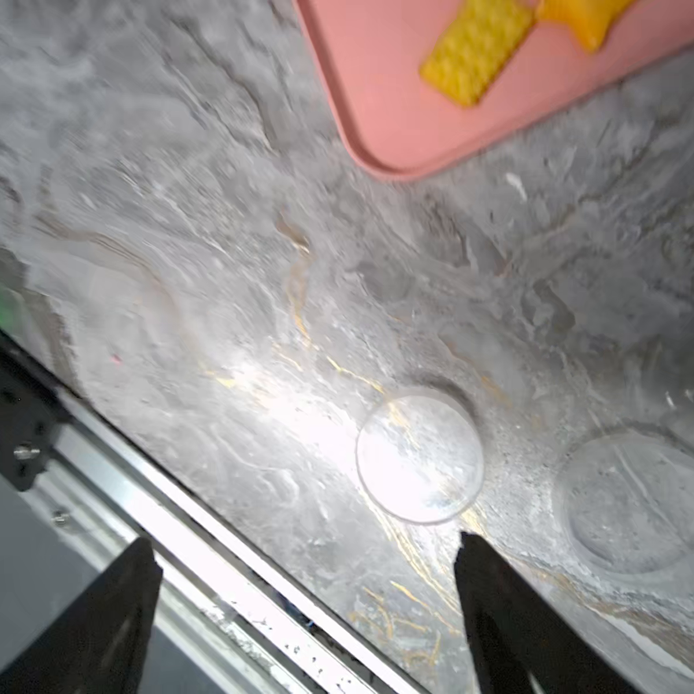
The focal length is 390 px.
Question: What translation of the gripper, in its own frame, lands the fingertips on the yellow rectangle at <475, 51>? Tell me briefly.
Answer: Should be 7.6 cm right, 12.0 cm up and 15.9 cm forward.

